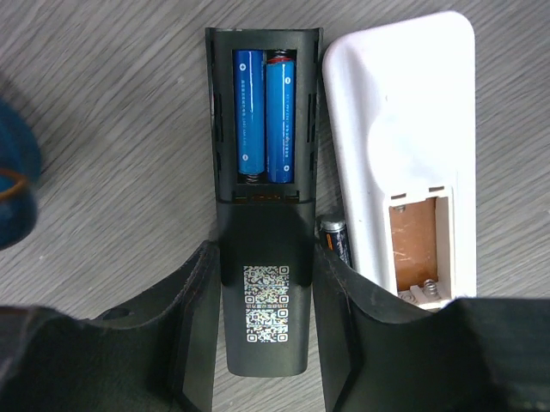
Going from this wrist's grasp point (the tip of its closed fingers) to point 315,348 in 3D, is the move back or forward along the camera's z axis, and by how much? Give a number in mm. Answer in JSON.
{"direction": "forward", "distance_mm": 24}

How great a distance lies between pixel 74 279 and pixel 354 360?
0.463 feet

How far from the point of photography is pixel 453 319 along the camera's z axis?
0.132 feet

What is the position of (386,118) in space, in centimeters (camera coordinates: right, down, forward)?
(3.7, -3.0, 11.4)

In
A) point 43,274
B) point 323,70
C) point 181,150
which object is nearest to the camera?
point 323,70

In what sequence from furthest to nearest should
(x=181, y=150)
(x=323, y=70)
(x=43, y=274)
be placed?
1. (x=43, y=274)
2. (x=181, y=150)
3. (x=323, y=70)

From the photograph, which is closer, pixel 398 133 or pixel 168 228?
pixel 398 133

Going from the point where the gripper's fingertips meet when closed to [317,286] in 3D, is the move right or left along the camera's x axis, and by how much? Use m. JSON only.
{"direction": "right", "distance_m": 0.020}

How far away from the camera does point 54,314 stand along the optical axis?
3.9 cm

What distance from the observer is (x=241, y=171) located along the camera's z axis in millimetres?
124

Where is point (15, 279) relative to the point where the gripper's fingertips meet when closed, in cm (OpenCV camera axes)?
(-12.1, 1.6, 1.0)

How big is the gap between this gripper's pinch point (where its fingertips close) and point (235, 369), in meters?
0.06

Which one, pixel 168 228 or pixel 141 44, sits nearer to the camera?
pixel 141 44

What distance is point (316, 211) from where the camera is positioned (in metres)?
0.14

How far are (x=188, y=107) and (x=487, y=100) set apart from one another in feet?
0.37

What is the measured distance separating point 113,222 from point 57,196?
2.5cm

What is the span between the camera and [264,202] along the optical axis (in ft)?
0.42

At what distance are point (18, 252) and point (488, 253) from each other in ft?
0.70

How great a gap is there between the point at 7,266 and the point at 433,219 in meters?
0.19

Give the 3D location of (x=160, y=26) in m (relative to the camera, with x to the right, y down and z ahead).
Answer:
(-0.041, -0.064, 0.118)

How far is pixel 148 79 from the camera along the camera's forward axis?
125 millimetres

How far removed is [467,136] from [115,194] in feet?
0.45

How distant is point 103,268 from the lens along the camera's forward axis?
0.513ft

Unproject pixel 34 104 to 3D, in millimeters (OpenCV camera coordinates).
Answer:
(-93, -40, 129)

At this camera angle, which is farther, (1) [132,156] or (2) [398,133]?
(1) [132,156]

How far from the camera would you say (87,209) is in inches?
5.71

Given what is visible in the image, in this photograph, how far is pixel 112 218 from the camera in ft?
0.48
